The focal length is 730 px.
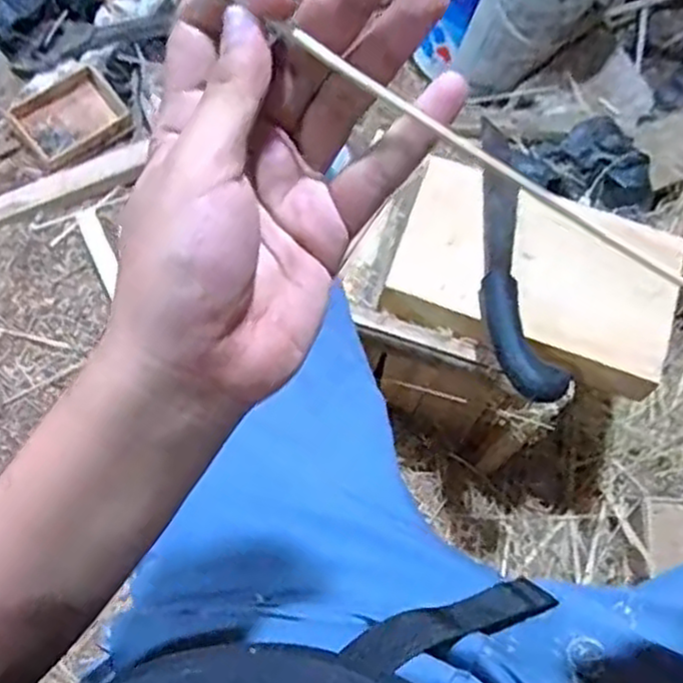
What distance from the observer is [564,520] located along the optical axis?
3.058ft

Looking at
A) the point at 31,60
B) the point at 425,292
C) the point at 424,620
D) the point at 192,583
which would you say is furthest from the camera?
the point at 31,60

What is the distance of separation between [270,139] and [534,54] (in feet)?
3.739

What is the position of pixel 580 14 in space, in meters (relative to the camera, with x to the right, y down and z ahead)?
(0.355, -0.485, 1.278)

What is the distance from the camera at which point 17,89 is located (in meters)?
1.248

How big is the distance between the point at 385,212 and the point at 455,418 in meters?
0.257

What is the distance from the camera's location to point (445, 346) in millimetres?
793

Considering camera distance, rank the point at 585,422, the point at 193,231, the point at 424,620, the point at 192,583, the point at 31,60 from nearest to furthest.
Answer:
the point at 193,231, the point at 424,620, the point at 192,583, the point at 585,422, the point at 31,60

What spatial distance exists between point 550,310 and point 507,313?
0.233 feet

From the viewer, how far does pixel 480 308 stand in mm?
779

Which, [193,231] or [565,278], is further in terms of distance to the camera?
[565,278]

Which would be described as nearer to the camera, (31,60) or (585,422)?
(585,422)

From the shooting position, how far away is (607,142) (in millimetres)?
1245

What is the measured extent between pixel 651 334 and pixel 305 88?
2.009 ft

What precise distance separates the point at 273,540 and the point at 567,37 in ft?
3.699

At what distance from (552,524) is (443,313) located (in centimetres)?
33.5

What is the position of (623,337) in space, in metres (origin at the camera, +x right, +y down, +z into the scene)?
(0.278, 0.003, 0.789)

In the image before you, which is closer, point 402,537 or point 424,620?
point 424,620

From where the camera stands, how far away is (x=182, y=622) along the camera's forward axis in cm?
41.6

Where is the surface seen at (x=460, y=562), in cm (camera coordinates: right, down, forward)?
(7.4, 14.0, 46.0)

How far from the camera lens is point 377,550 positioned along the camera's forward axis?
18.10 inches

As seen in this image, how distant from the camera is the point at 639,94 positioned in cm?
136.9

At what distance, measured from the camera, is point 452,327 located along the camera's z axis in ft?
2.569
